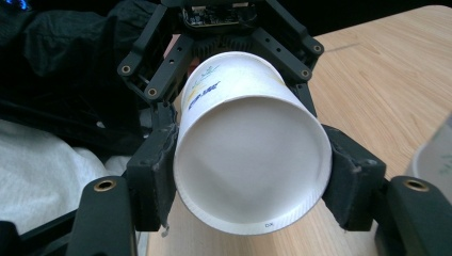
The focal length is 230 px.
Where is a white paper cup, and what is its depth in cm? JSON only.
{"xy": [253, 157], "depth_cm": 7.6}
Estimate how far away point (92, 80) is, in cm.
29.7
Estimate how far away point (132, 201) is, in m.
0.066
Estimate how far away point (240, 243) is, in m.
0.233
